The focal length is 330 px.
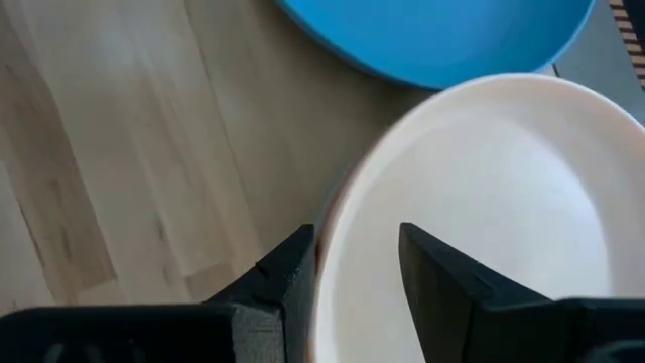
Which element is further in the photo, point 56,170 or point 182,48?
point 182,48

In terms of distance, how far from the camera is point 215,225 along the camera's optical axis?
0.909 ft

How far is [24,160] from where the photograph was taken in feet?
0.804

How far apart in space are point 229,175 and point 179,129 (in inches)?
2.23

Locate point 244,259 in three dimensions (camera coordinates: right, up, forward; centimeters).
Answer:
(-7.3, -6.7, 28.1)

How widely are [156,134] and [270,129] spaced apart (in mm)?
95

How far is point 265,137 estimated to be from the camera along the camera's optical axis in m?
0.296

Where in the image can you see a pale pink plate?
(484,203)

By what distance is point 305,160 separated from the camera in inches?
11.95

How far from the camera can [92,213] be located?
0.254 metres

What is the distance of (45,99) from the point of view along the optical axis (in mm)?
252

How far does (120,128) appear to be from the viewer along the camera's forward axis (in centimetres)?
26.4

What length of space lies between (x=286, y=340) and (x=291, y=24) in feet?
1.019

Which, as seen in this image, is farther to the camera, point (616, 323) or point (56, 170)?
point (56, 170)

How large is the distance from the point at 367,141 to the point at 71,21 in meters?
0.270

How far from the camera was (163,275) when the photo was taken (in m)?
0.263

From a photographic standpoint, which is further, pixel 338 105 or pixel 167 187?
pixel 338 105

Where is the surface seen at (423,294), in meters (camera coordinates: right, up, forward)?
(0.024, -0.029, 0.084)
